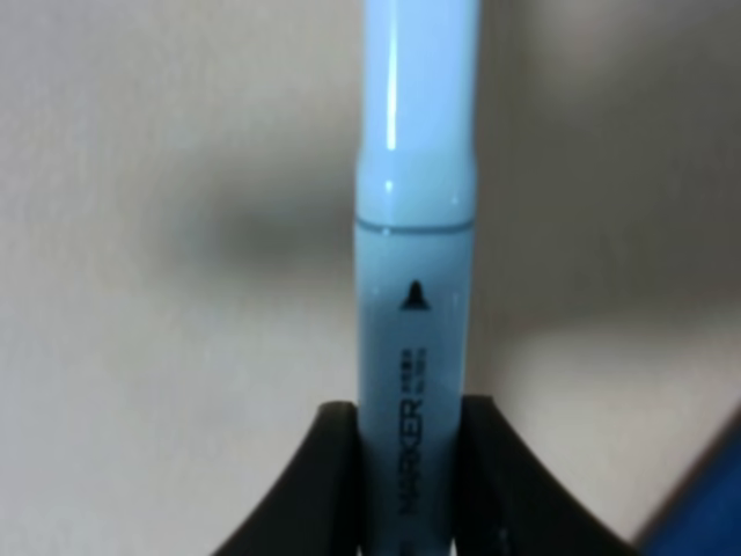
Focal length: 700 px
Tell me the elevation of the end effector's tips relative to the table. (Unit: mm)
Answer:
24 mm
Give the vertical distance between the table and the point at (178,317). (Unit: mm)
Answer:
0 mm
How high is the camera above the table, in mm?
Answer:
116 mm
